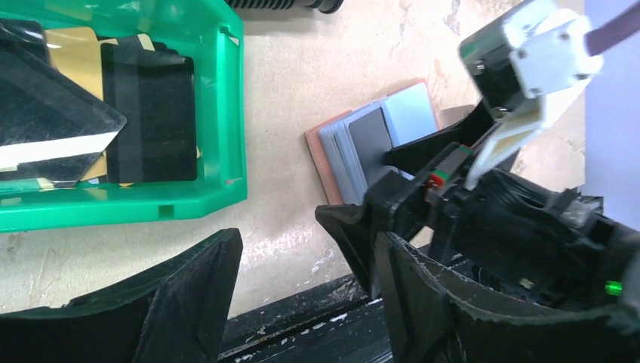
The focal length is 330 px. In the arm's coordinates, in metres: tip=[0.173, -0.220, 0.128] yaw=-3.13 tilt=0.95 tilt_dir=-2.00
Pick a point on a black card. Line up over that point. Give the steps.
Black card: pixel (147, 83)
Going straight down, the gripper lands at: (232, 213)
Offset right in the picture ≈ -0.060 m
Offset up in the picture ≈ 0.087 m
Picture right, in the arm's axes = (cos(yaw), sin(yaw)) = (cos(-3.13), sin(-3.13)) = (-1.000, -0.012)
Picture up, in the arm's axes = (-sin(yaw), cos(yaw)) = (0.012, -1.000)
Move = offset right · picture right + offset up · picture up = -0.060 · (-1.000, -0.012) + 0.087 · (0.012, -1.000) = (0.061, -0.086) m
New position = tip + move = (0.173, -0.220) + (0.061, -0.086) = (0.234, -0.306) m
Distance to move = √(0.061² + (-0.086)²) = 0.105 m
Lined up already (within 0.02 m)? 0.105 ≥ 0.02, so no
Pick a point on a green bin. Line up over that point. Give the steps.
Green bin: pixel (196, 26)
Going straight down, the gripper lands at: (232, 213)
Offset right in the picture ≈ -0.035 m
Offset up in the picture ≈ 0.120 m
Picture right, in the arm's axes = (cos(yaw), sin(yaw)) = (cos(-3.13), sin(-3.13)) = (-1.000, -0.012)
Picture up, in the arm's axes = (-sin(yaw), cos(yaw)) = (0.012, -1.000)
Move = offset right · picture right + offset up · picture up = -0.035 · (-1.000, -0.012) + 0.120 · (0.012, -1.000) = (0.036, -0.120) m
New position = tip + move = (0.173, -0.220) + (0.036, -0.120) = (0.209, -0.340) m
Distance to move = √(0.036² + (-0.120)²) = 0.125 m
Lined up already (within 0.02 m)? 0.125 ≥ 0.02, so no
